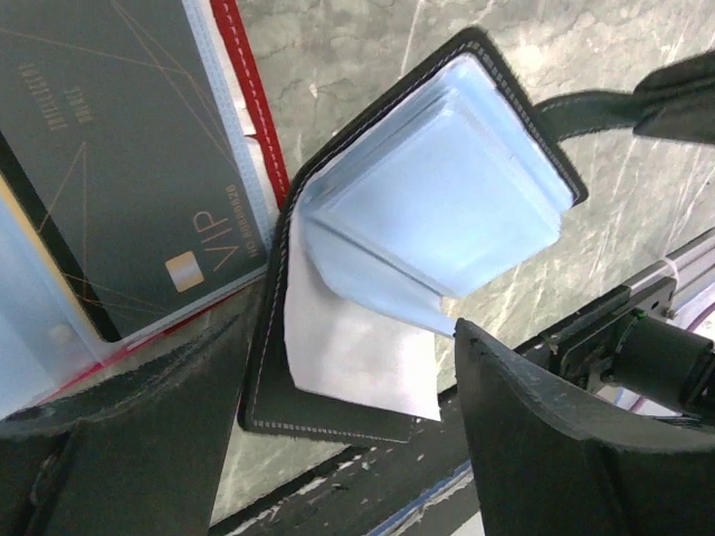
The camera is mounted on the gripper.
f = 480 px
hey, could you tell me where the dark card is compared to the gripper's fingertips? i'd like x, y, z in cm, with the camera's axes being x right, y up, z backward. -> (-6.4, 6.3, 3.7)
